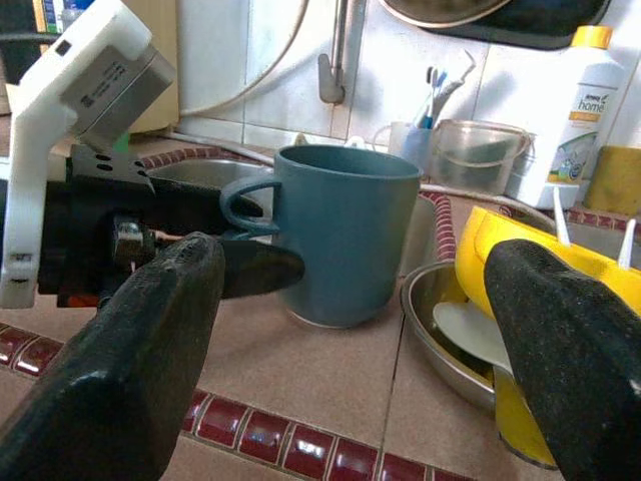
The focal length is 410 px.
Who's farther from the camera here, the surface at (432, 29) or the surface at (457, 393)?
A. the surface at (432, 29)
B. the surface at (457, 393)
A
Of the surface at (253, 274) and the surface at (60, 133), which lies nearer to the camera?
A. the surface at (60, 133)
B. the surface at (253, 274)
A
How much extra distance from the camera does the surface at (216, 117) have compared with the surface at (349, 206)?
A. 0.544 metres
B. 0.384 metres
A
0.4 metres — is the surface at (279, 382) closer than that to the camera?
A. No
B. Yes
B
